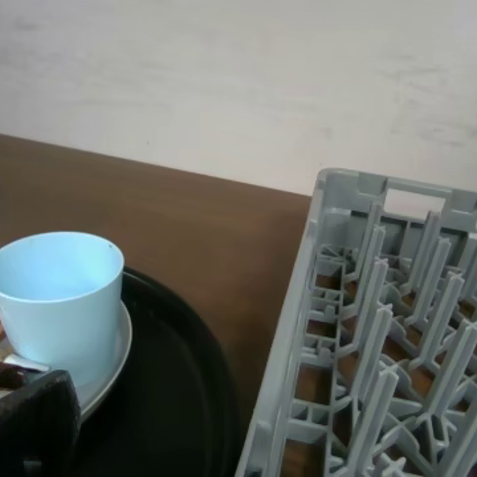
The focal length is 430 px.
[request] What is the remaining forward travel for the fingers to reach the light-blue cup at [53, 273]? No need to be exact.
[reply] 7 inches
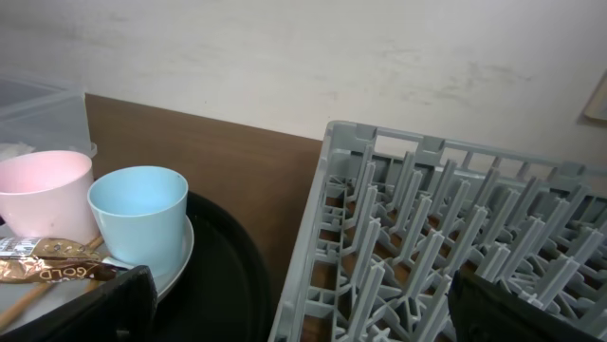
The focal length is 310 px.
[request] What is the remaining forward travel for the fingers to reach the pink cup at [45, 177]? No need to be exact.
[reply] 7 inches
